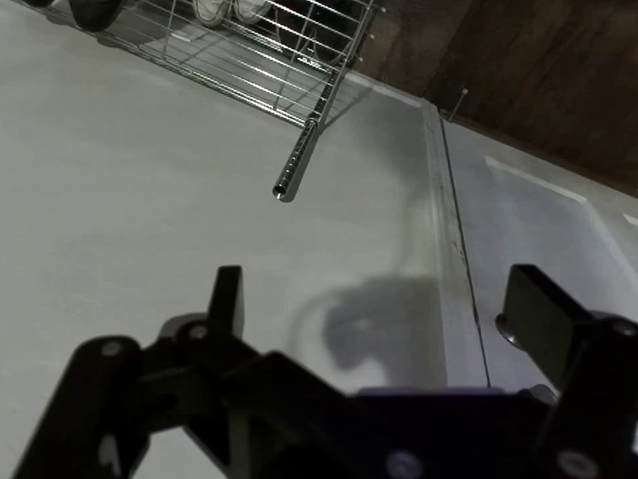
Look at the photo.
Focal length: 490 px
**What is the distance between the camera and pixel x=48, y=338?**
Looking through the camera, pixel x=48, y=338 is about 17.2 inches away.

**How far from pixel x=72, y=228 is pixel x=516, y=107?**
Going straight from pixel x=516, y=107 to pixel x=72, y=228 covers 51.8 inches.

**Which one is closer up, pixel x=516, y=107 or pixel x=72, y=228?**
Checking pixel x=516, y=107 against pixel x=72, y=228, the one with less depth is pixel x=72, y=228.

